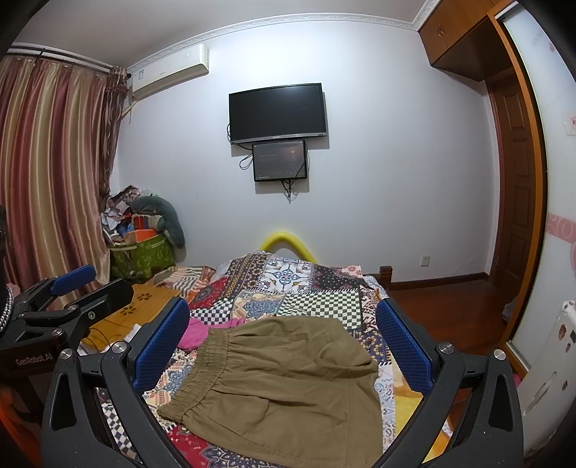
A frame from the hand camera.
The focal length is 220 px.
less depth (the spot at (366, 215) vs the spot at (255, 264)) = The spot at (255, 264)
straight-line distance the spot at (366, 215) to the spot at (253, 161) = 3.1 feet
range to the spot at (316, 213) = 5.5 feet
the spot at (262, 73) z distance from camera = 4.7 feet
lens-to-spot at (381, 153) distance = 4.9 feet
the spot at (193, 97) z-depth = 5.1 feet
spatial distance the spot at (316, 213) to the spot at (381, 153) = 2.3 feet
